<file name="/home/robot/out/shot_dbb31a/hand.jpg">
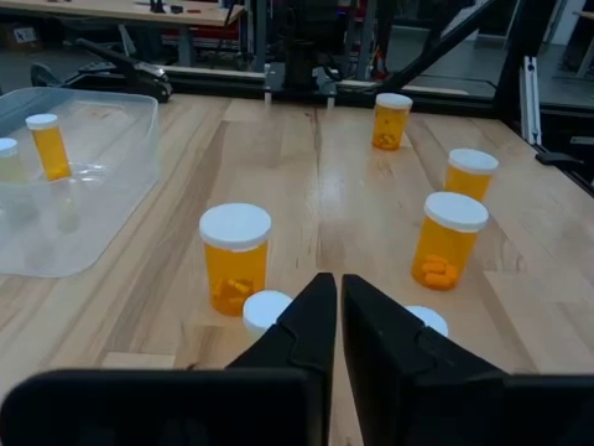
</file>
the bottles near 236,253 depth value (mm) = 254
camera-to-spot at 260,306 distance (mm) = 210
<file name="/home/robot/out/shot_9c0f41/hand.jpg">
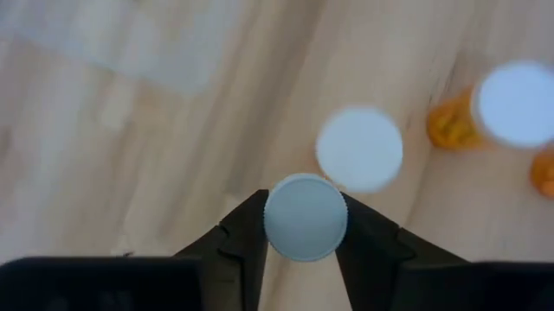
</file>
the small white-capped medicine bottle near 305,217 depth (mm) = 87
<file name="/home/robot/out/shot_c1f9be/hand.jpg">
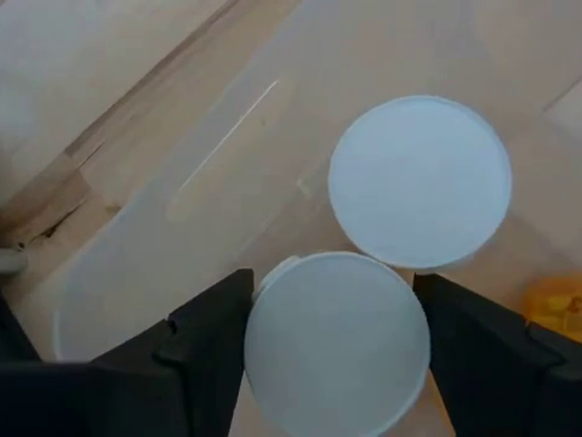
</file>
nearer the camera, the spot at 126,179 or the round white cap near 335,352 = round white cap near 335,352
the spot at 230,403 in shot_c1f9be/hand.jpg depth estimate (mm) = 86
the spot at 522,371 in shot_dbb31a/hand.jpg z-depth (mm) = 260
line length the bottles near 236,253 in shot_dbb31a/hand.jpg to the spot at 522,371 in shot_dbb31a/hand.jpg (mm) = 204
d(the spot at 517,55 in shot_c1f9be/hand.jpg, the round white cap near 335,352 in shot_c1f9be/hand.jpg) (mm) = 162
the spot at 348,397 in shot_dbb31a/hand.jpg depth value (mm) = 238
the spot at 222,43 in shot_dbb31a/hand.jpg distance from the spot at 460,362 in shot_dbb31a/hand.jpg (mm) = 3152
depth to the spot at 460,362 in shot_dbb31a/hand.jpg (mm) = 60
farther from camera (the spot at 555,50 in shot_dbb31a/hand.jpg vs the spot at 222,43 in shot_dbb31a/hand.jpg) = spot at 555,50 in shot_dbb31a/hand.jpg
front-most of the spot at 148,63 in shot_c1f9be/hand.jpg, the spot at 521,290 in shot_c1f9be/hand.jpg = spot at 521,290 in shot_c1f9be/hand.jpg
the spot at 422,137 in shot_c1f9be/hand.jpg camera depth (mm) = 93
